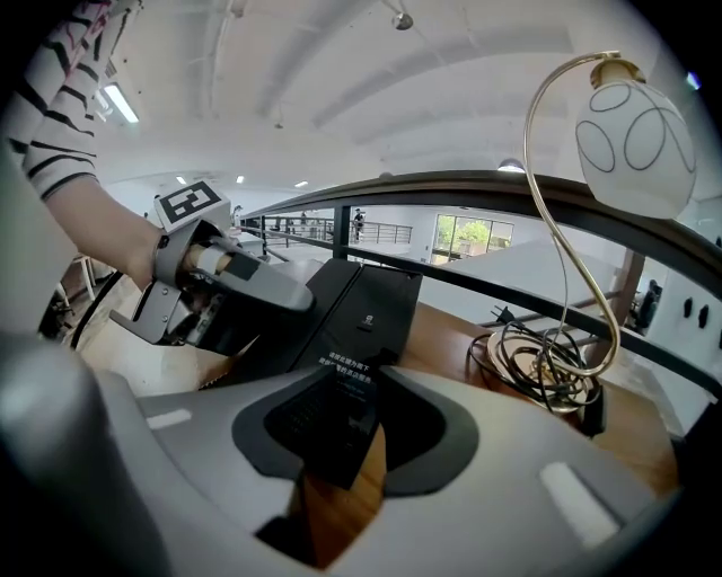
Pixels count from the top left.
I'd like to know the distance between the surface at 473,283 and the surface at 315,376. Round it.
about 36 cm
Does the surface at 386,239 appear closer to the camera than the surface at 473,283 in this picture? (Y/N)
N
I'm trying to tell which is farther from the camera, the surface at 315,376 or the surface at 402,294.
the surface at 402,294
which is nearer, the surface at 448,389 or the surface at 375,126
the surface at 448,389
